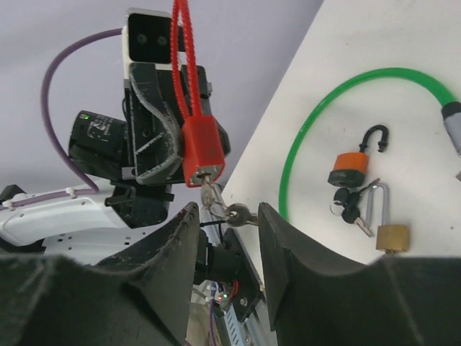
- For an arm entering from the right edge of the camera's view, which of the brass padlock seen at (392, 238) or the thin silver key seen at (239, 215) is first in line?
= the brass padlock
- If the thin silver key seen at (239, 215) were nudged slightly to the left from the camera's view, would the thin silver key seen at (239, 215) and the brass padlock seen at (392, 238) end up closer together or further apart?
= further apart
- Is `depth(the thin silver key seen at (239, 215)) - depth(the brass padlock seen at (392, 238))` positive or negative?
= negative
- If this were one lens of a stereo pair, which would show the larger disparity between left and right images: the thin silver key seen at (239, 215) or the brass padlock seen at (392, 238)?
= the thin silver key
